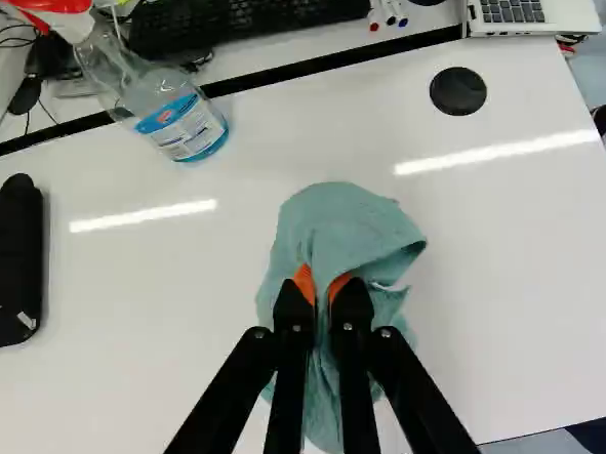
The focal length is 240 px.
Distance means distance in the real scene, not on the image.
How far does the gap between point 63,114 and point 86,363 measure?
454mm

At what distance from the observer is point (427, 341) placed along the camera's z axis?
0.325 metres

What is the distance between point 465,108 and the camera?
0.377 meters

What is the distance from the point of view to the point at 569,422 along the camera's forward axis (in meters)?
0.274

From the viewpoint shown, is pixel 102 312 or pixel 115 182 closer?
pixel 102 312

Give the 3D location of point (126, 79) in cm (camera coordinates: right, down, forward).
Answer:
(-19.4, -16.3, 28.2)

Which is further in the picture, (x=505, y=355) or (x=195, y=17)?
(x=195, y=17)

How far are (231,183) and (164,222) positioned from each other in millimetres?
124

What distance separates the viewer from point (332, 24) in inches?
17.26

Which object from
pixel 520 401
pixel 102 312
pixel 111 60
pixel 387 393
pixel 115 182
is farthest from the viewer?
pixel 115 182

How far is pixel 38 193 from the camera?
0.449m

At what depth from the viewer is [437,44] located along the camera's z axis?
0.410 meters

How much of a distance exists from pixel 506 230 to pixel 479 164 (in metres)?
0.106

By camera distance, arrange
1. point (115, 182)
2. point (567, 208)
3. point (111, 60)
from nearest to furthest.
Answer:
point (111, 60)
point (567, 208)
point (115, 182)

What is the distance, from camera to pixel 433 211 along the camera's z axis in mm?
356

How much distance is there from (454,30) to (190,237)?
0.573 m

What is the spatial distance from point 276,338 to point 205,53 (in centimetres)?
52.2

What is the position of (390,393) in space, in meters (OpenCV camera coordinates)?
(0.039, 0.075, 0.106)

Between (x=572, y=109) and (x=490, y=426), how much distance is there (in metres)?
0.489

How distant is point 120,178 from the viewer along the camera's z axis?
439mm

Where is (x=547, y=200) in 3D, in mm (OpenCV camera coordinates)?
(361, -40, 333)

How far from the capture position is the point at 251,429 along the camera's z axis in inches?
13.25
